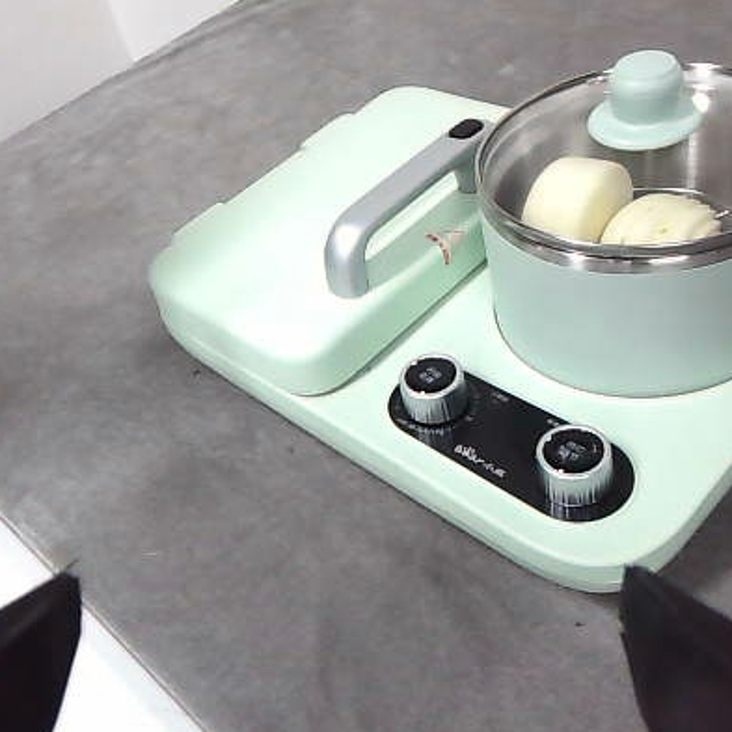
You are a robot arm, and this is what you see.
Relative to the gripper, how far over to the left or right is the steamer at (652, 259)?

12.6 cm right

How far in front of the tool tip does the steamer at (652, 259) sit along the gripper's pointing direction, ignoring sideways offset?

~24.5 cm

